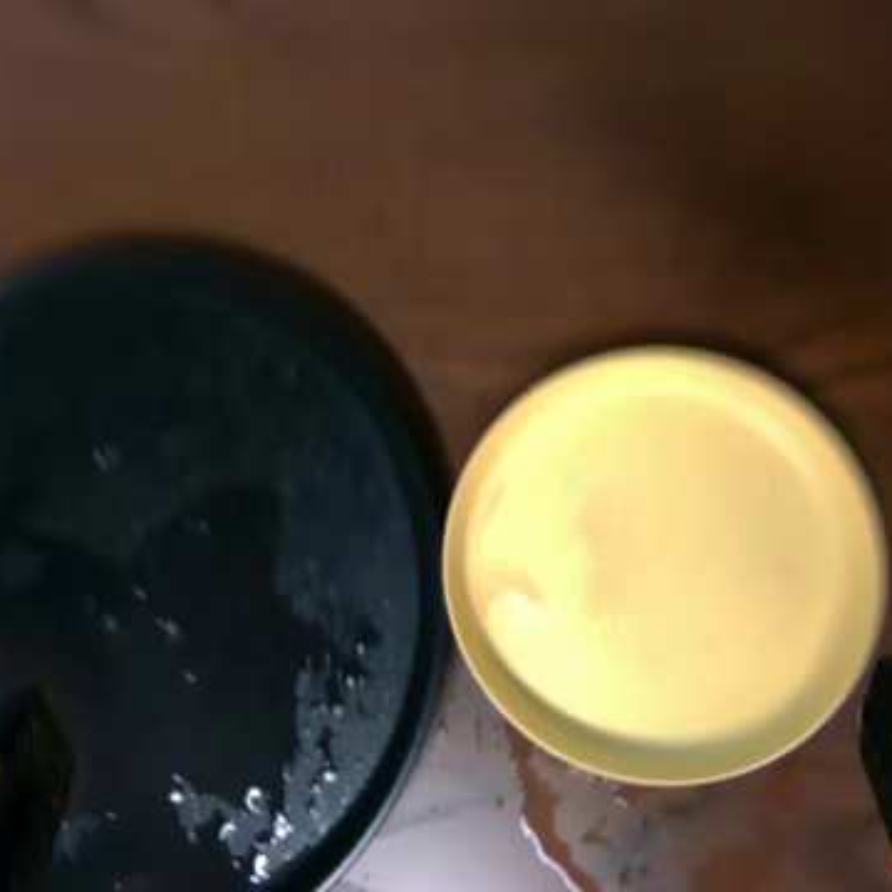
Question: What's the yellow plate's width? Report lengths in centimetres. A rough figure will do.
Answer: 19 cm

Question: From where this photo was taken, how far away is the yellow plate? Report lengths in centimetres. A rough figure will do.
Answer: 37 cm

